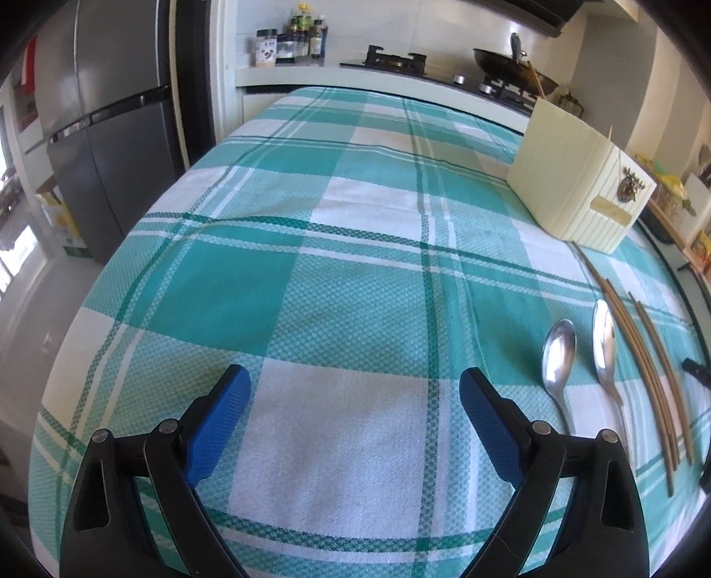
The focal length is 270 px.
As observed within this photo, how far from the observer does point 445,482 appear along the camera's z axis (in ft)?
0.307

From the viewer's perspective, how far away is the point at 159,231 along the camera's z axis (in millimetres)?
166

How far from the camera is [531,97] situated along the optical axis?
613mm

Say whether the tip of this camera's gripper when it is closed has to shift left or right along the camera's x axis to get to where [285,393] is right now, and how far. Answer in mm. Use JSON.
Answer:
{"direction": "left", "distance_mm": 30}

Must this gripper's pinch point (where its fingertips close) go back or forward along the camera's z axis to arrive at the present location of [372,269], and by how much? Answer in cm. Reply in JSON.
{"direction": "forward", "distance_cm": 3.5}

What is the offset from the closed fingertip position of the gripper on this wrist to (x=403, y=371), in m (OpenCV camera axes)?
(0.024, 0.002, -0.004)

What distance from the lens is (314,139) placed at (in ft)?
0.948

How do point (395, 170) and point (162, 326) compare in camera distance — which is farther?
point (395, 170)

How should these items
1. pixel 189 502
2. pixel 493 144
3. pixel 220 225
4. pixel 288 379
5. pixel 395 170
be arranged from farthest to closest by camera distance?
pixel 493 144 → pixel 395 170 → pixel 220 225 → pixel 288 379 → pixel 189 502

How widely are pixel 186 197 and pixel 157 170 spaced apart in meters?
0.684

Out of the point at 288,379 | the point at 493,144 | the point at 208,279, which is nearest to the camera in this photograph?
the point at 288,379

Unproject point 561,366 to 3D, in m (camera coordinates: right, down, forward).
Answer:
(0.120, 0.042, 0.121)

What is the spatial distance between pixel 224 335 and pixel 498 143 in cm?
54.4

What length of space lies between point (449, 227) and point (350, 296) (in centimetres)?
10.8

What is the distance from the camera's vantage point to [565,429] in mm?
109

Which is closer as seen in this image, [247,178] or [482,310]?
[482,310]

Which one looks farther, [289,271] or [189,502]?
[289,271]

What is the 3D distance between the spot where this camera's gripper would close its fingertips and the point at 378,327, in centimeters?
2.4

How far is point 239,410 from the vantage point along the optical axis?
0.323 feet

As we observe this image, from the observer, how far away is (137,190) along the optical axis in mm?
666

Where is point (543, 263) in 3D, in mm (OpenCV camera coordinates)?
(167, -27, 198)

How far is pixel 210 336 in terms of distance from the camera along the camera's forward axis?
125mm

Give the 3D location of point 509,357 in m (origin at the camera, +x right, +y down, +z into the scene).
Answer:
(0.090, 0.036, 0.137)

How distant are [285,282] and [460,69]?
126.3cm

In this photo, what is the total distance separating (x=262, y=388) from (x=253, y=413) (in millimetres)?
12

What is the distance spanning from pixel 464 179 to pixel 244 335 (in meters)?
0.272

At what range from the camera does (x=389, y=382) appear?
122mm
